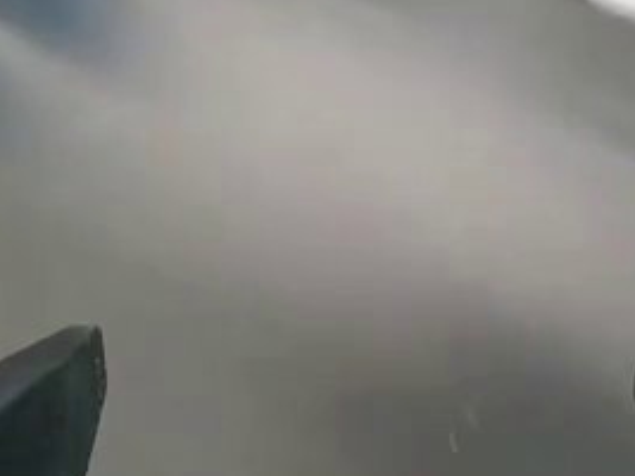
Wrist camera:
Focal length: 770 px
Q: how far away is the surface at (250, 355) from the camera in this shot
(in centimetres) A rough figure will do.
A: 27 cm
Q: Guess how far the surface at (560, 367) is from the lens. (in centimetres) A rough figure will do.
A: 25 cm
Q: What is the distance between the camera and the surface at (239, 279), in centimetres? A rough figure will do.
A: 27 cm
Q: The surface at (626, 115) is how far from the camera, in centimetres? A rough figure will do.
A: 25 cm
